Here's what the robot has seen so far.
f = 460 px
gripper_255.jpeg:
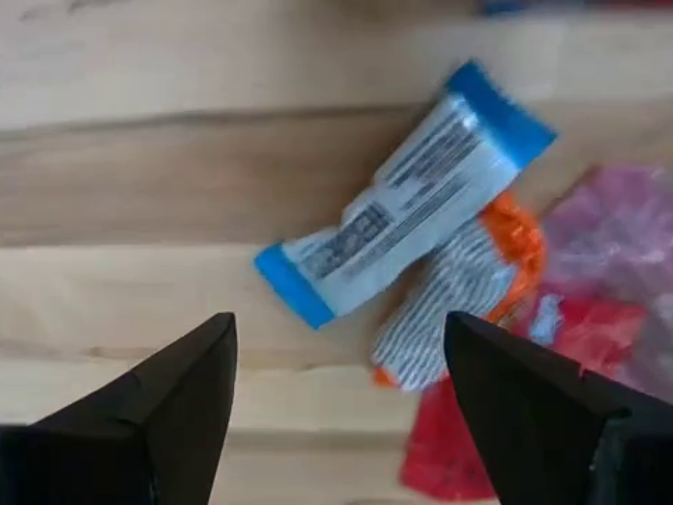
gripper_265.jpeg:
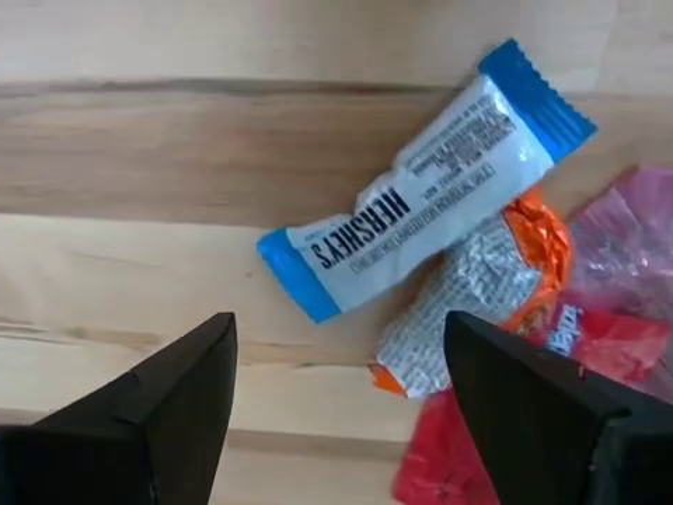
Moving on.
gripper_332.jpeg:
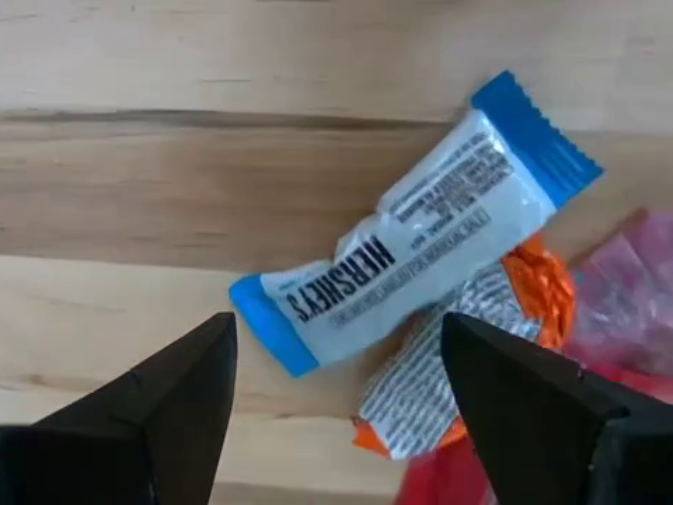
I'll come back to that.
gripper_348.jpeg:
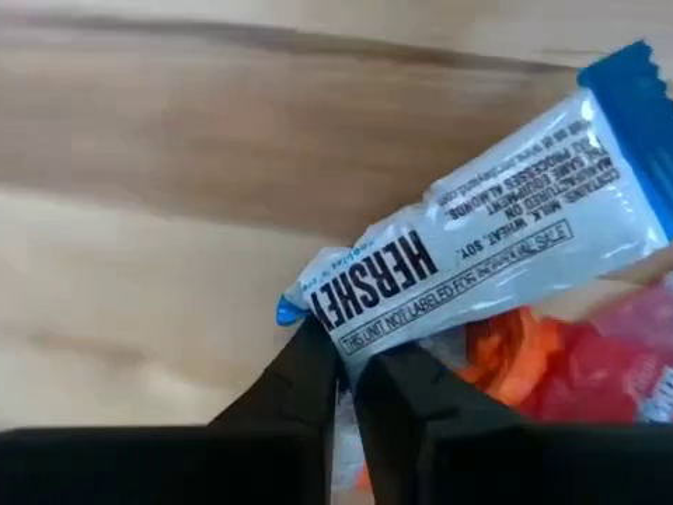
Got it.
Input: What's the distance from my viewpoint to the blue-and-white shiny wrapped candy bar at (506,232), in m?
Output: 0.082 metres
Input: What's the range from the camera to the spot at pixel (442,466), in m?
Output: 0.054 metres
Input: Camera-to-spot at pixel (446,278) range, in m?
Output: 0.085 metres
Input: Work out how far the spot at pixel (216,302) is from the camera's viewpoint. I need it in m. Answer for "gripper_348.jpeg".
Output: 0.119 metres
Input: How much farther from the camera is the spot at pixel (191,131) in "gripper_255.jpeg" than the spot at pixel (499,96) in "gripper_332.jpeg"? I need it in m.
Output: 0.027 metres
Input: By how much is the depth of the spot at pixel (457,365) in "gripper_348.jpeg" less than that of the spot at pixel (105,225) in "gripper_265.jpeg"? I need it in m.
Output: 0.029 metres
